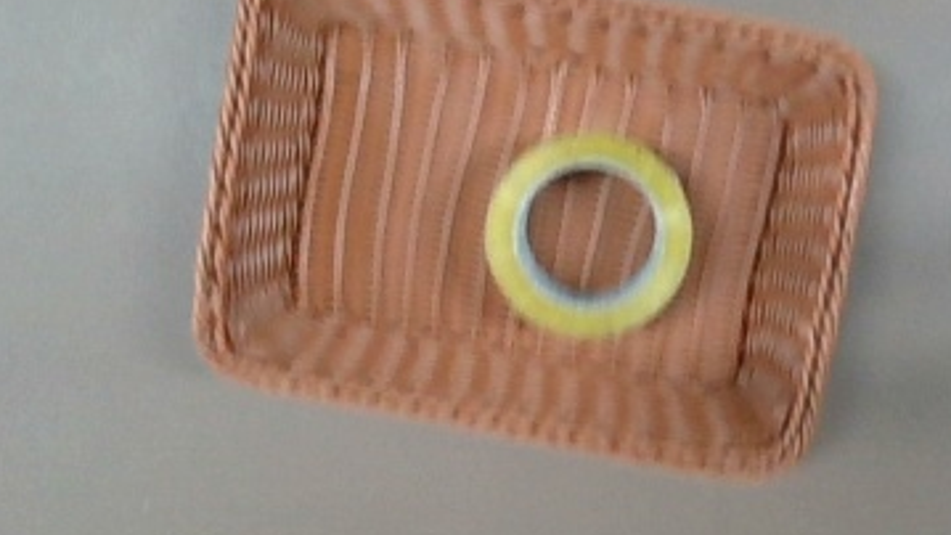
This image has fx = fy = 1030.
Is this statement false or true: the brown basket seen at (x=393, y=72) is larger than the tape roll seen at (x=586, y=316) in real life?
true
Centered and lined up on top of the brown basket seen at (x=393, y=72), would the tape roll seen at (x=586, y=316) extend past both ends of it?
no
